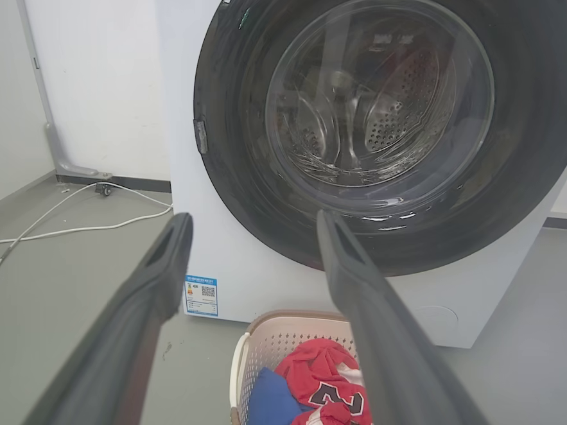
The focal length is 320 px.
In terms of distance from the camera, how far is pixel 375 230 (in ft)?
1.627

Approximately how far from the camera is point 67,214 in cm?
103.4

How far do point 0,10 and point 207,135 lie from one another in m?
0.939

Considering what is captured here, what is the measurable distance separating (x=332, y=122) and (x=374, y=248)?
0.207 metres

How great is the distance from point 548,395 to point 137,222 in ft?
3.709

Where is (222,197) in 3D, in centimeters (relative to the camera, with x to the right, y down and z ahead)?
(-9.5, -2.3, 48.4)

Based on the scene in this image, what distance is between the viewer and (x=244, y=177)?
0.468 metres

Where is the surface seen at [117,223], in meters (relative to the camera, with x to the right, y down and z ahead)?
(-0.548, 0.038, 1.008)

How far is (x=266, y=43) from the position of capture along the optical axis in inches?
15.23

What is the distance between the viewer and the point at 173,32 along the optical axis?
0.397 meters

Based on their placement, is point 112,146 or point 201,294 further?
point 112,146

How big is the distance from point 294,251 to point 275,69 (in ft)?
0.918

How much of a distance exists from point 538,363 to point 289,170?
0.679 metres

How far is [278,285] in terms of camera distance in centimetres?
61.0

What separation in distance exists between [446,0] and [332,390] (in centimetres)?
55.9

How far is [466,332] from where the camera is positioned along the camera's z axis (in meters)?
0.643

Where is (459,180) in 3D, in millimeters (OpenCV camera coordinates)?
(252, -47, 457)

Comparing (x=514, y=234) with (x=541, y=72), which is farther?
(x=514, y=234)

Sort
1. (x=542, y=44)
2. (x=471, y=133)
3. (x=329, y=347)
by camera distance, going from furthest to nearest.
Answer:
(x=329, y=347)
(x=471, y=133)
(x=542, y=44)

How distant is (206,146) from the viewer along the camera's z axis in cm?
43.9

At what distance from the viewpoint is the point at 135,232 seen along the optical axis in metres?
0.980

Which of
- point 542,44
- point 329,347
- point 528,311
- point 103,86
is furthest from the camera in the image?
point 103,86

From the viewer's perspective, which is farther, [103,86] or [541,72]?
[103,86]
